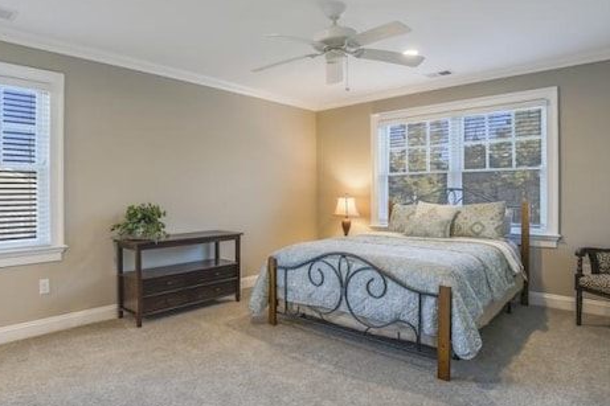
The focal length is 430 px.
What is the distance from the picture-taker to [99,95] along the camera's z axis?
158 inches

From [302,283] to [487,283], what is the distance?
1.46 meters

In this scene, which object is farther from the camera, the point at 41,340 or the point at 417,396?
the point at 41,340

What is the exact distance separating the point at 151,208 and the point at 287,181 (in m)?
2.34

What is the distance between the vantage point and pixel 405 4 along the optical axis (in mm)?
3091

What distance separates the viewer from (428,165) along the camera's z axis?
557cm

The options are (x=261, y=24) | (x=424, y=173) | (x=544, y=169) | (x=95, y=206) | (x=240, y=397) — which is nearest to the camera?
(x=240, y=397)

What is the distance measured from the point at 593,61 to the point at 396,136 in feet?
7.38

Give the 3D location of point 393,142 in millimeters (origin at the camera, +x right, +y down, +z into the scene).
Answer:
(1187, -827, 5869)

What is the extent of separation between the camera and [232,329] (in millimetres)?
3849

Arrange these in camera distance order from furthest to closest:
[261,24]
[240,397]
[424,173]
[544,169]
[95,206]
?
1. [424,173]
2. [544,169]
3. [95,206]
4. [261,24]
5. [240,397]

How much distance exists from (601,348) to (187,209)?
157 inches

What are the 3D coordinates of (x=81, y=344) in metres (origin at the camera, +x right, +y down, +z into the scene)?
(-1.82, 1.15, 3.45)

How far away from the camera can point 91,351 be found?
332 centimetres

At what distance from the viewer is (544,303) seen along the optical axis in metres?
4.75

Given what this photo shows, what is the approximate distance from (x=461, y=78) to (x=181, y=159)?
3362 mm

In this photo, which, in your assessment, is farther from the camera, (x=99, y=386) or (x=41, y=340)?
(x=41, y=340)

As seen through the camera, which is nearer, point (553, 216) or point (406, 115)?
point (553, 216)

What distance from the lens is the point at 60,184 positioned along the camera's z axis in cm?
375

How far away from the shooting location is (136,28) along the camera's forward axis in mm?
3428

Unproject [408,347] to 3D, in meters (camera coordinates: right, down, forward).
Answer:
(0.78, 1.10, 3.37)

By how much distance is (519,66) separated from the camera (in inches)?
185

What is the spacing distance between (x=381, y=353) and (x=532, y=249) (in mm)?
2470
